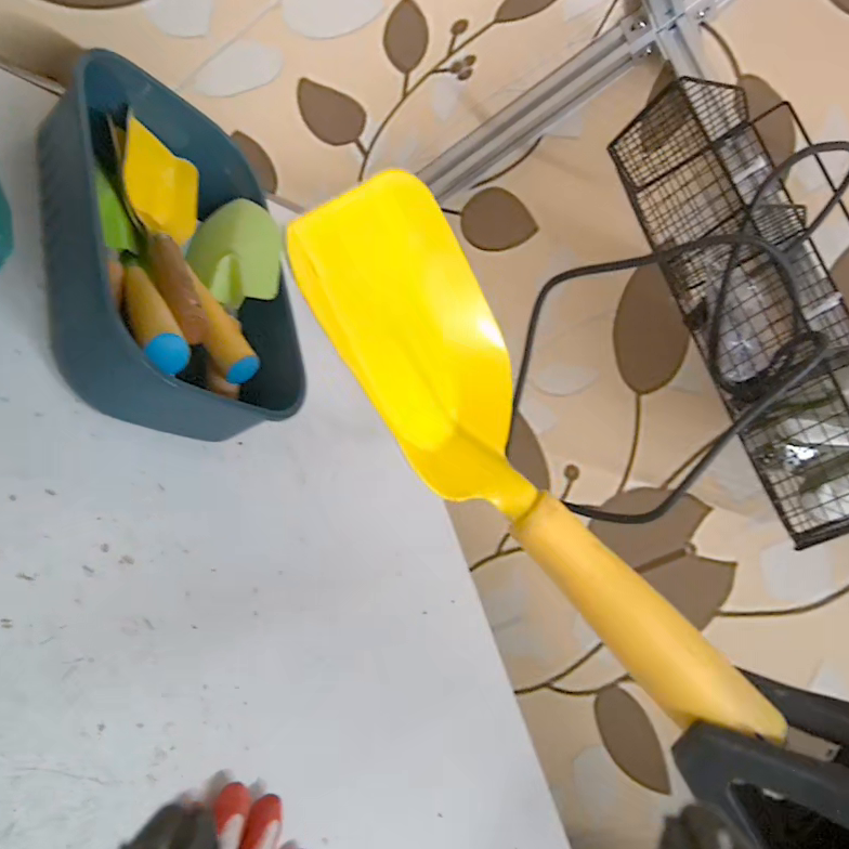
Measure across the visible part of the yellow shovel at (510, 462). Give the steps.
Real size ≈ 18.2 cm
Edge pixels: (335, 201), (687, 725)
Size in pixels = √((687 - 335)² + (725 - 201)²) = 631 px
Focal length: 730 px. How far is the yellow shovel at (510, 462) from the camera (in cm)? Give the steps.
Distance from the camera = focal length · real size / size in pixels = 730 · 18.2 / 631 = 21.1 cm
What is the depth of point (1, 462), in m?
0.373
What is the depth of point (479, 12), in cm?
67.2
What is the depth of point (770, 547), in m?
0.699
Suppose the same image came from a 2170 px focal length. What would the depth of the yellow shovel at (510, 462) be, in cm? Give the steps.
Distance from the camera = focal length · real size / size in pixels = 2170 · 18.2 / 631 = 62.6 cm
